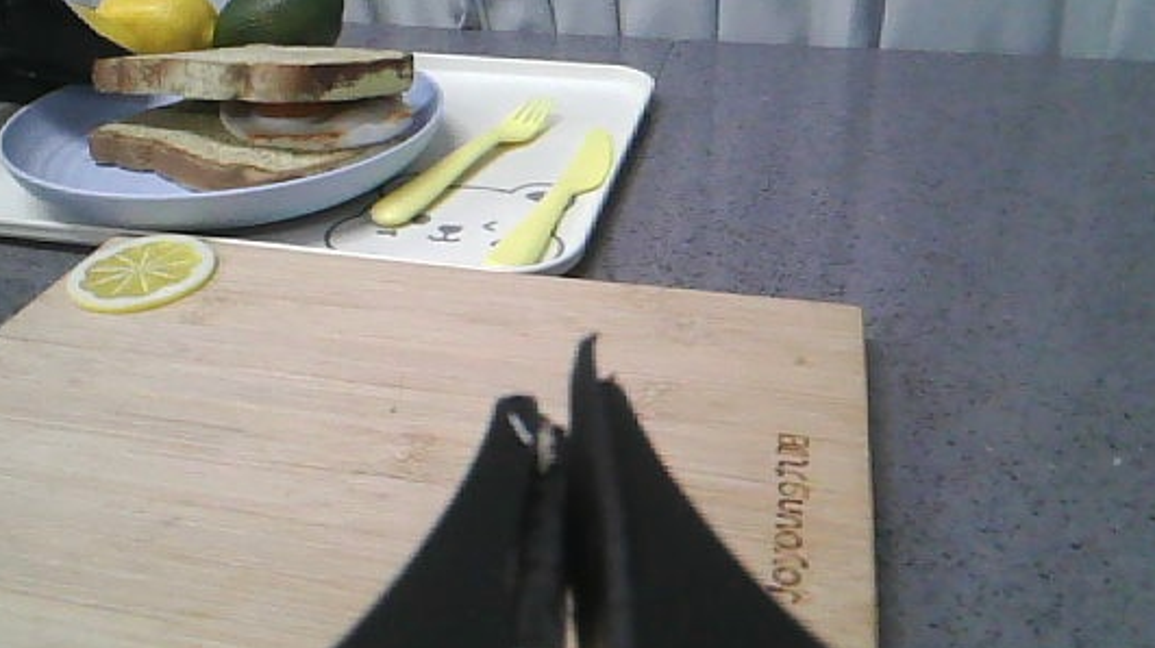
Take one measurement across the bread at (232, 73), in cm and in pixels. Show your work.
Real size ≈ 17.2 cm
Edges: (94, 73), (412, 73)
Apparent size = 412 - 94 = 318 px
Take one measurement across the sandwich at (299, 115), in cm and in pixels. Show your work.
Real size ≈ 16.2 cm
Edges: (106, 122), (413, 111)
Apparent size = √((413 - 106)² + (122 - 111)²) = 307 px
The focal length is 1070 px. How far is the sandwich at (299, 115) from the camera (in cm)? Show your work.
Depth = focal length × real size / apparent size = 1070 × 16.2 / 307 = 56.5 cm
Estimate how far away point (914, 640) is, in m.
0.296
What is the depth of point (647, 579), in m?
0.077
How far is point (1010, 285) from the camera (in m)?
0.460
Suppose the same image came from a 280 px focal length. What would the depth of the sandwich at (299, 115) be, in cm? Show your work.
Depth = focal length × real size / apparent size = 280 × 16.2 / 307 = 14.8 cm
